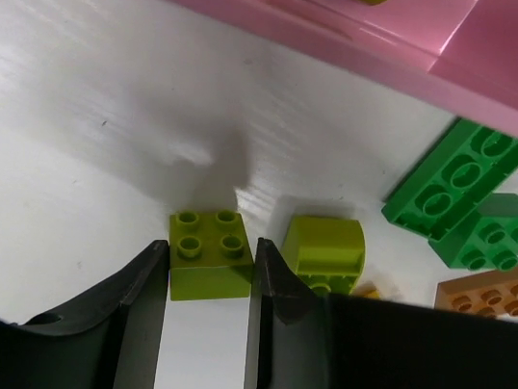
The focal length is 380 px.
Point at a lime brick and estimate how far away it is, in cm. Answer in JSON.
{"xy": [211, 257], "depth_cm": 14.2}
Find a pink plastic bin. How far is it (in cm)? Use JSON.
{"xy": [439, 41], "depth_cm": 12.9}
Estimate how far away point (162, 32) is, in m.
0.123
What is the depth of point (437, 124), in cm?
15.1
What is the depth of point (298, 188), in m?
0.164
